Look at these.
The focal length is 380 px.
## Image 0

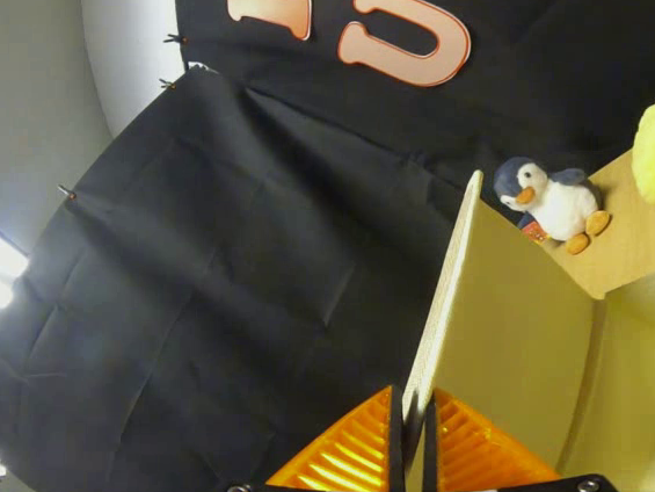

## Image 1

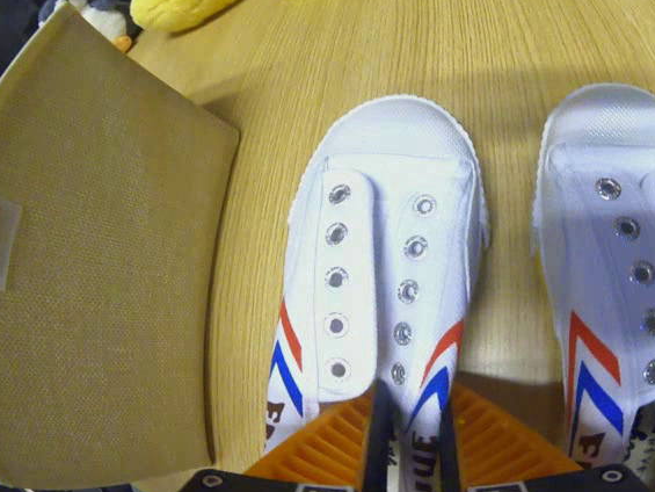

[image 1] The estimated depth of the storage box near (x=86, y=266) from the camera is 15.0 cm.
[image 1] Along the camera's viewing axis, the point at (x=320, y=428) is 10.8 cm out.
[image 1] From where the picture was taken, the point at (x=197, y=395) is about 20.4 cm away.
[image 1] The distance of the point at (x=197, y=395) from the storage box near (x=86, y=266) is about 10.9 cm.
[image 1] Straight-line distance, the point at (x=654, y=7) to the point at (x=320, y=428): 35.1 cm.
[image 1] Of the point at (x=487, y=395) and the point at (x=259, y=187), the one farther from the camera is the point at (x=259, y=187).
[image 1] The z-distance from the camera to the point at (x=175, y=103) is 19.8 cm.
